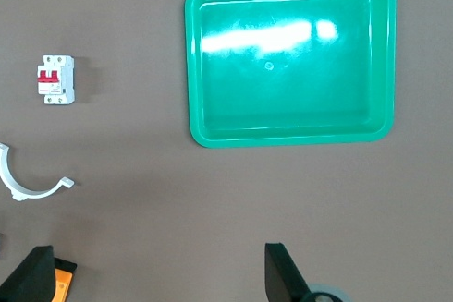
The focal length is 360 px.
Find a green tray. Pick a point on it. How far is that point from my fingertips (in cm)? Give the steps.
Where the fingertips would meet: at (159, 250), depth ≈ 16.4 cm
Green tray: at (290, 56), depth ≈ 59.5 cm
Ahead = object depth − fingertip depth = 59.5 − 16.4 = 43.1 cm
Right of the fingertips ≈ 18.9 cm
Down from the fingertips ≈ -16.6 cm
Straight-line distance = √(ahead² + right² + down²) = √(43.1² + 18.9² + (-16.6)²) = 49.9 cm
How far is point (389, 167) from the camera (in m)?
0.61
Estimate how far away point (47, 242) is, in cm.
64.7
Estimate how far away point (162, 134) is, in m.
0.62
